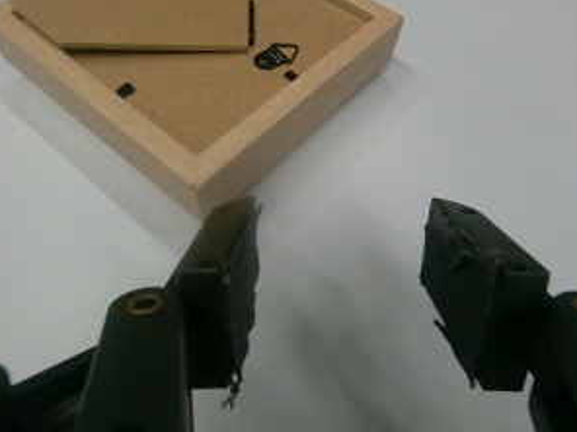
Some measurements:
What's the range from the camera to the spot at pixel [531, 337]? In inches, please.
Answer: approximately 2.8 in
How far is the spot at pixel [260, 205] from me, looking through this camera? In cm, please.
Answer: approximately 16.2 cm
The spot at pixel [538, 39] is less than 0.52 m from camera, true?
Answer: yes
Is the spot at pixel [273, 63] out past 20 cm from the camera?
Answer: no
